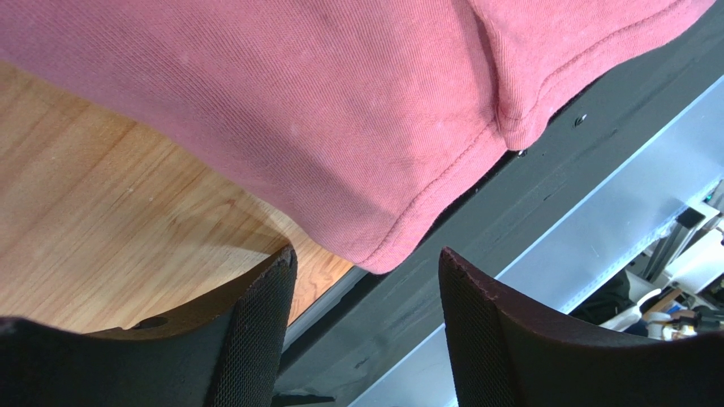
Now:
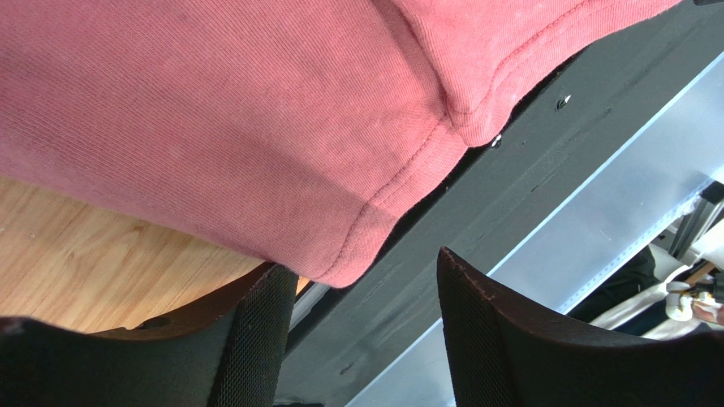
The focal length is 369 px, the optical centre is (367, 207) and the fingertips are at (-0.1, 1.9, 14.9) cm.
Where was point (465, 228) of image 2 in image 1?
[484, 230]
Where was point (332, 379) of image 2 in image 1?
[348, 372]
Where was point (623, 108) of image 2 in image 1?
[626, 130]
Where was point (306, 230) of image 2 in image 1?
[361, 212]
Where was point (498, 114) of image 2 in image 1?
[539, 123]
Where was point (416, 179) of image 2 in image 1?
[459, 176]
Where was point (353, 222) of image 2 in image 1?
[402, 211]
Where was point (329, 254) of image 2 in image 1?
[376, 236]
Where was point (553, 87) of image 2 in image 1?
[574, 105]
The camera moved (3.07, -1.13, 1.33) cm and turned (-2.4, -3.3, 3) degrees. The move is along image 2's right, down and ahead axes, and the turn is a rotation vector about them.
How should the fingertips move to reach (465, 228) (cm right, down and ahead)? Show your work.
In image 1: (484, 230)
Lens distortion: small
Corrected for the turn = (484, 230) rotated by (2.4, 3.3, -3) degrees = (508, 208)
Parallax in x = 508 − 465 = 43 px
Pixels from centre = 508 − 367 = 141 px
Depth = (focal length × move right − pixels from centre × move ahead) / parallax = (369 × 3.07 − 141 × 1.33) / 43 = (1132.83 − 187.53) / 43 = 945.3 / 43 = 22.0 cm
Right of the camera = (x − centre x) × depth / focal length = (465 − 367) × 22.0 / 369 = 5.8 cm
Down from the camera = (y − centre y) × depth / focal length = (228 − 207) × 22.0 / 369 = 1.3 cm
Offset = (right, down, depth) − fingertips = (5.8, 1.3, 22.0) − (-0.1, 1.9, 14.9) = (5.9, -0.6, 7.1) cm
Is that point where the fingertips would close? no
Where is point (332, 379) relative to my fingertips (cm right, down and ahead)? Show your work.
In image 1: (348, 372)
Lens distortion: small
Corrected for the turn = (348, 372) rotated by (2.4, 3.3, -3) degrees = (378, 354)
Parallax in x = 378 − 332 = 46 px
Pixels from centre = 378 − 367 = 11 px
Depth = (focal length × move right − pixels from centre × move ahead) / parallax = (369 × 3.07 − 11 × 1.33) / 46 = (1132.83 − 14.63) / 46 = 1118.2 / 46 = 24.3 cm
Right of the camera = (x − centre x) × depth / focal length = (332 − 367) × 24.3 / 369 = -2.3 cm
Down from the camera = (y − centre y) × depth / focal length = (379 − 207) × 24.3 / 369 = 11.3 cm
Offset = (right, down, depth) − fingertips = (-2.3, 11.3, 24.3) − (-0.1, 1.9, 14.9) = (-2.2, 9.4, 9.4) cm
Is that point where the fingertips would close? no
